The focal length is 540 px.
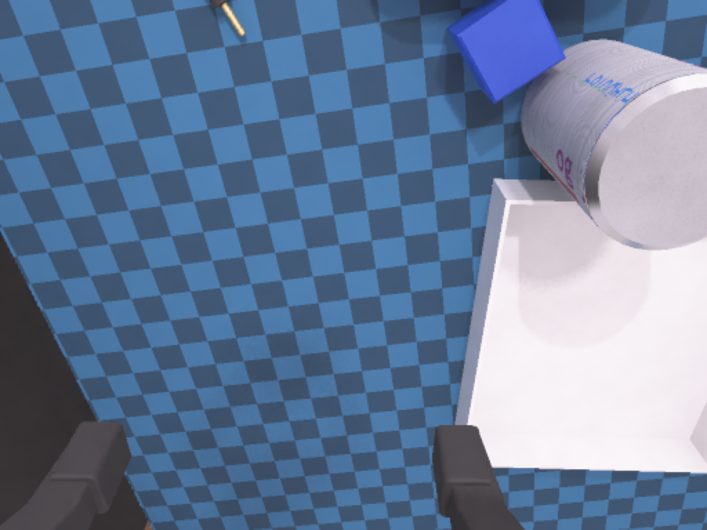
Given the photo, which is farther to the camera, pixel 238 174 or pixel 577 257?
pixel 577 257

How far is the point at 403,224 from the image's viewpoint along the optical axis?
34.9 cm

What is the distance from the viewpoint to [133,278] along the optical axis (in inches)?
14.62

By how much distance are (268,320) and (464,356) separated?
0.477 ft

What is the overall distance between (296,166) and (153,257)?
0.117 metres

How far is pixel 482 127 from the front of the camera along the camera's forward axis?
0.318m

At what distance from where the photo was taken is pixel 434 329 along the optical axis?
389 mm

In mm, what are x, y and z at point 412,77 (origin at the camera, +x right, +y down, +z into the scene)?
(33, -105, 305)

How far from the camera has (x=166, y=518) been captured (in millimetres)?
495

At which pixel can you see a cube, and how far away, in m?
(506, 44), 0.260 m

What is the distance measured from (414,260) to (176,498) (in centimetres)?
31.3

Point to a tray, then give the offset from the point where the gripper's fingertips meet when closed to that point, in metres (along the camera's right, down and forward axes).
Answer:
[584,342], offset (0.182, 0.017, 0.269)

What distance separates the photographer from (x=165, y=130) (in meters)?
0.322

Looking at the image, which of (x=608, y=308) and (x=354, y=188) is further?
(x=608, y=308)

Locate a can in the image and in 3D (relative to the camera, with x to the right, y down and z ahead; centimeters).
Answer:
[624, 140], at (10.5, -4.8, 21.0)

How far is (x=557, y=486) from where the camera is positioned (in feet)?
1.534

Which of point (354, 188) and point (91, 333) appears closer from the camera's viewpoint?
point (354, 188)

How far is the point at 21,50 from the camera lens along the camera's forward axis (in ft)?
0.987

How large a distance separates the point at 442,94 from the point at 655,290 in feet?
0.655

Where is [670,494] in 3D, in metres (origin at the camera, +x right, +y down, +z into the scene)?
(0.274, 0.199, 0.471)
